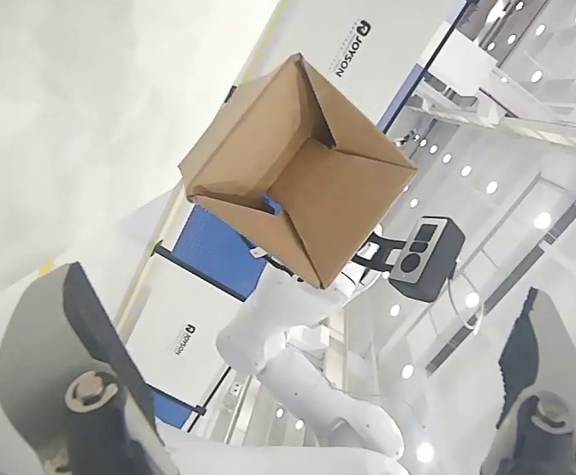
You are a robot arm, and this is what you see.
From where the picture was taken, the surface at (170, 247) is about 375.6 centimetres away.
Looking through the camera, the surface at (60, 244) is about 50.8 centimetres away.
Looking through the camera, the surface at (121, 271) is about 315.9 centimetres away.
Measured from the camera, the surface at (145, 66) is 43.8 centimetres away.
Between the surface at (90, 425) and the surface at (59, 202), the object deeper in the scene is the surface at (59, 202).
